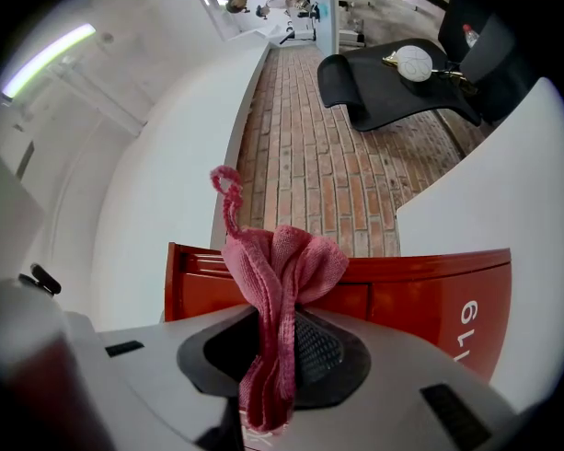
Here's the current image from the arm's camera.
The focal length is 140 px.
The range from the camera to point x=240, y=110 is 63.0 cm.
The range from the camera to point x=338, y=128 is 63.8 cm.
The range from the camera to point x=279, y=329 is 8.5 cm.
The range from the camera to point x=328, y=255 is 10.2 cm.
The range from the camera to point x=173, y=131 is 72.5 cm.
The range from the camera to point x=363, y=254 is 46.7 cm.
